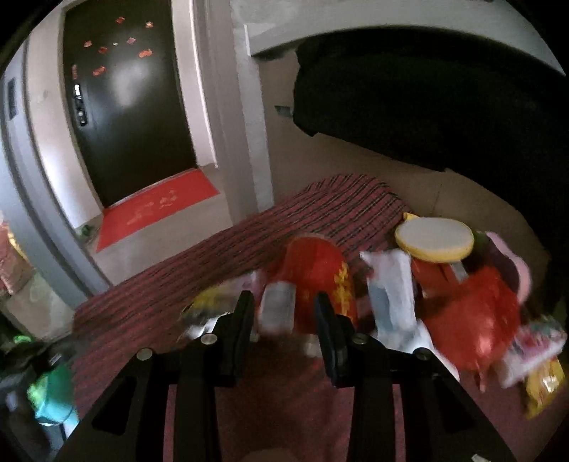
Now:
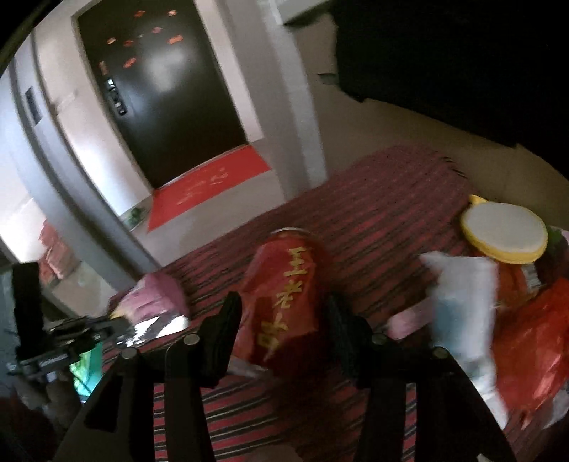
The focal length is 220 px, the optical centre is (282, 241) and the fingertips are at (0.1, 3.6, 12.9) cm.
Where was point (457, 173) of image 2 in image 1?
[392, 195]
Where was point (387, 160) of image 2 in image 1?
[331, 186]
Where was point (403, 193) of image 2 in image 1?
[345, 212]
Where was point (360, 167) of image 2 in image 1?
[307, 191]
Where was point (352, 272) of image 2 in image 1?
[302, 278]
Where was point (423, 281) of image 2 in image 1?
[363, 280]
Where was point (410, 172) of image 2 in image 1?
[351, 196]
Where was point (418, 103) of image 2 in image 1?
[360, 138]
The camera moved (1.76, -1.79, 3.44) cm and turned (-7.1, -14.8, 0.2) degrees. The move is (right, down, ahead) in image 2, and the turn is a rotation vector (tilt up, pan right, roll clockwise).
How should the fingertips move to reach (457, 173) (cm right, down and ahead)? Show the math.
In image 1: (392, 195)
Lens distortion: too large to triangulate
Depth by eye ≈ 20.3 cm
Right of the camera ≈ 22.4 cm
Down from the camera ≈ -8.7 cm
From the fingertips = (right, down, depth) − fingertips = (22.4, -8.7, 20.3) − (0.1, 3.6, 12.9) = (22.3, -12.3, 7.4) cm
If I closed now, would that point be between the fingertips? no
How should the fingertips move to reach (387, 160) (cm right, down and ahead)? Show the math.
In image 1: (331, 186)
Lens distortion: too large to triangulate
Depth by eye ≈ 25.5 cm
Right of the camera ≈ 14.1 cm
Down from the camera ≈ -10.8 cm
From the fingertips = (right, down, depth) − fingertips = (14.1, -10.8, 25.5) − (0.1, 3.6, 12.9) = (14.0, -14.4, 12.6) cm
If I closed now, would that point be between the fingertips? no
